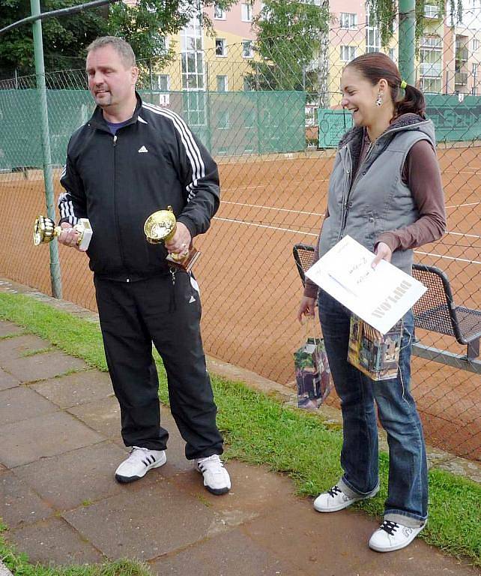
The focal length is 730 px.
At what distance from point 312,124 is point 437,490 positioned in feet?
29.1

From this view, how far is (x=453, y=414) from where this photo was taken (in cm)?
464

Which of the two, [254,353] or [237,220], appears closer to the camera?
[254,353]

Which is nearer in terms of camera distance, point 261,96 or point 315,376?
point 315,376

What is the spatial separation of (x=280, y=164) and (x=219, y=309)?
1137cm

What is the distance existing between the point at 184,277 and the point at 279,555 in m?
1.28

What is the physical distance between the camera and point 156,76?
1745 cm

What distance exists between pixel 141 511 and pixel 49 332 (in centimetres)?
302

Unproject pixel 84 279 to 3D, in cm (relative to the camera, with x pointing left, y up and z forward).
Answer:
(201, 11, 934)

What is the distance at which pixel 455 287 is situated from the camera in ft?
27.6

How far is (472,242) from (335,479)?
394 inches

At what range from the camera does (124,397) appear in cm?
359

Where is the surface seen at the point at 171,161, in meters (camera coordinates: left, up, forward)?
(0.31, 0.57, 3.26)

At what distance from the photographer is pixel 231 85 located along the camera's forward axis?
23453mm

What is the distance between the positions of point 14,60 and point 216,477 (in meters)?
22.2

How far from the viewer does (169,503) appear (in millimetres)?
3365

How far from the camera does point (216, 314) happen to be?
7371 mm

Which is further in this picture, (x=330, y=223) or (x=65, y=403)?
(x=65, y=403)

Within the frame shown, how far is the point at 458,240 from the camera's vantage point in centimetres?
1262

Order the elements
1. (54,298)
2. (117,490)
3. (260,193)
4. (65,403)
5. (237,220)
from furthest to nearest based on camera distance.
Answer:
(260,193) > (237,220) > (54,298) > (65,403) > (117,490)

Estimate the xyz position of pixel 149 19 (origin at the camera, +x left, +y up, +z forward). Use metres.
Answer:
(3.04, 8.98, 24.30)

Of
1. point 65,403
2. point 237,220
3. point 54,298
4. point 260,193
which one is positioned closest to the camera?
point 65,403

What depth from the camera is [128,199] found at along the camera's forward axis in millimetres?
3221
